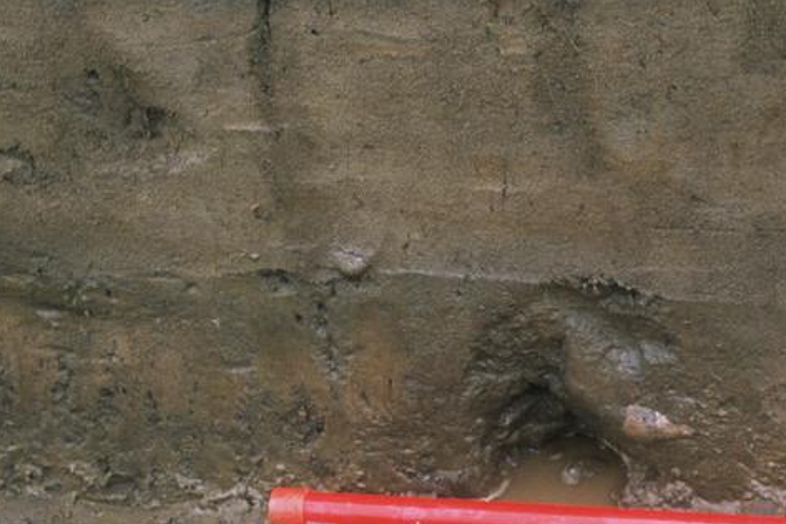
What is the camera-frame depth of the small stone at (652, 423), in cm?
301.6
